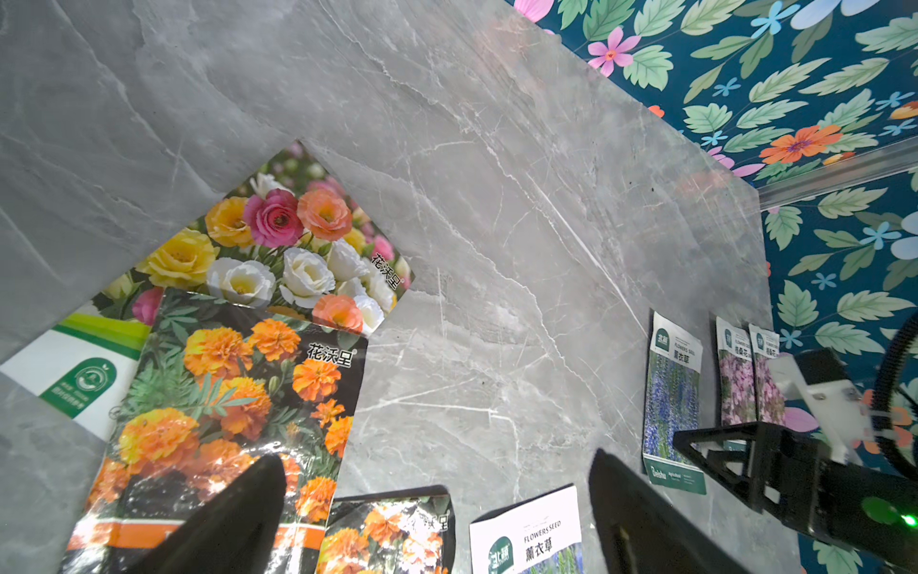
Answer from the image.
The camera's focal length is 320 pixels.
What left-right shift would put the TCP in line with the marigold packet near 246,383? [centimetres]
11.0 cm to the left.
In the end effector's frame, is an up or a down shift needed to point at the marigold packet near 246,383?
Down.
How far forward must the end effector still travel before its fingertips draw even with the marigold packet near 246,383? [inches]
3.0 in.
